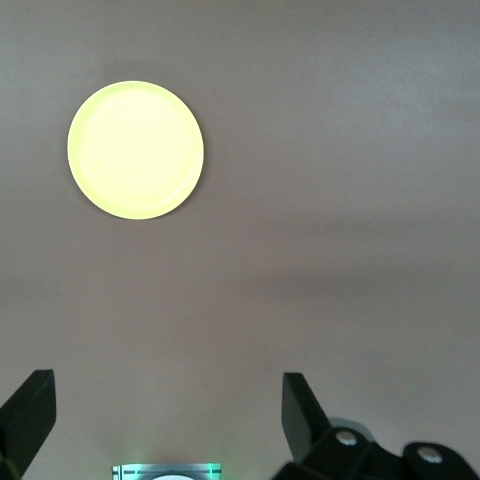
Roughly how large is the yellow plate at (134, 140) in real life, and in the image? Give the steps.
True span: about 18.6 cm
Edge pixels: (86, 100), (184, 199)
Span in the image = sqrt((184 - 86)^2 + (199 - 100)^2) = 139 px
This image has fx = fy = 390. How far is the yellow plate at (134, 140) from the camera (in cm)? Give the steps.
Depth = focal length * true span / span in the image = 390 * 18.6 / 139 = 52.2 cm
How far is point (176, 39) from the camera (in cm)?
50.6
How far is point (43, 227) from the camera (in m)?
0.568
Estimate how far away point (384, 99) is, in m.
0.535
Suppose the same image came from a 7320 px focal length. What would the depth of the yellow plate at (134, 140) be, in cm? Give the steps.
Depth = focal length * true span / span in the image = 7320 * 18.6 / 139 = 979.5 cm
